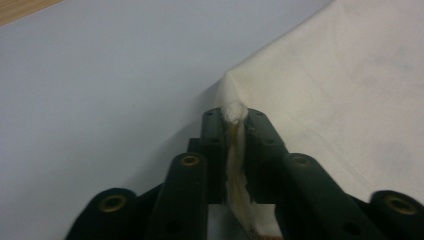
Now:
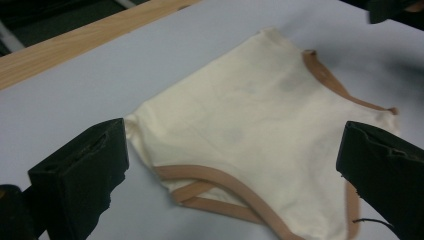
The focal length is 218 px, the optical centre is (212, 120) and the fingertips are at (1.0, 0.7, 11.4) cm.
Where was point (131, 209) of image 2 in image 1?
out of view
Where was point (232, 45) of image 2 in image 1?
out of view
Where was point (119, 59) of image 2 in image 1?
out of view
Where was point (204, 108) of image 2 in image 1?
[328, 95]
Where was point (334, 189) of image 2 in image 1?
out of view
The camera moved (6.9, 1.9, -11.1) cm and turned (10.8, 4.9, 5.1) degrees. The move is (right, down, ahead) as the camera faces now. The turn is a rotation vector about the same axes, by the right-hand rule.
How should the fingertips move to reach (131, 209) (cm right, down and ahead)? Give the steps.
Match in image 1: out of view, so can't triangulate
Depth by eye ≈ 18.2 cm
Right of the camera = (x - centre x) * depth / focal length = (131 - 212) * 18.2 / 218 = -6.8 cm
Down from the camera = (y - centre y) * depth / focal length = (209 - 120) * 18.2 / 218 = 7.4 cm
From the fingertips = (right, down, depth) - fingertips = (-6.8, 7.4, 18.2) - (1.0, 0.7, 11.4) = (-7.8, 6.7, 6.8) cm
Would the fingertips close on that exact spot? no
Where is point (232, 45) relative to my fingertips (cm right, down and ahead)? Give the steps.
Match in image 1: out of view, so can't triangulate
Depth by eye ≈ 33.4 cm
Right of the camera = (x - centre x) * depth / focal length = (232 - 212) * 33.4 / 218 = 3.1 cm
Down from the camera = (y - centre y) * depth / focal length = (45 - 120) * 33.4 / 218 = -11.5 cm
From the fingertips = (right, down, depth) - fingertips = (3.1, -11.5, 33.4) - (1.0, 0.7, 11.4) = (2.1, -12.2, 22.0) cm
Would the fingertips close on that exact spot? no
